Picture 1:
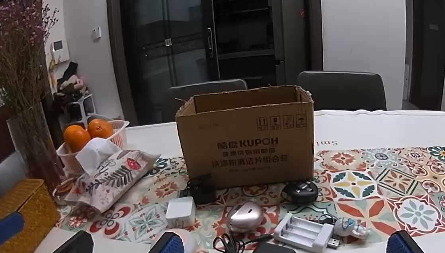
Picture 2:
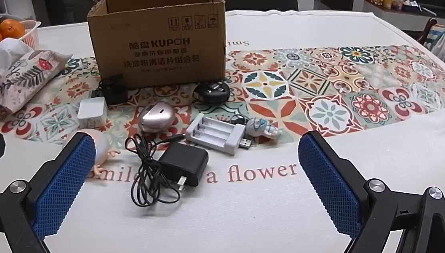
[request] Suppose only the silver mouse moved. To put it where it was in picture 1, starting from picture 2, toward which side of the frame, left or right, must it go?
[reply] Right
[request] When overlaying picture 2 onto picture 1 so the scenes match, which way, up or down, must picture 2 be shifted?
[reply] Down
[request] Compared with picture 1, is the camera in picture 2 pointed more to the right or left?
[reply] Right
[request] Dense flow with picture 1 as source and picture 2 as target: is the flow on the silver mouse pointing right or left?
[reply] Left
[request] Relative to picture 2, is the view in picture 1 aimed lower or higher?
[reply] Higher
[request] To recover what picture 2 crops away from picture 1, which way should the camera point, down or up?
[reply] Up
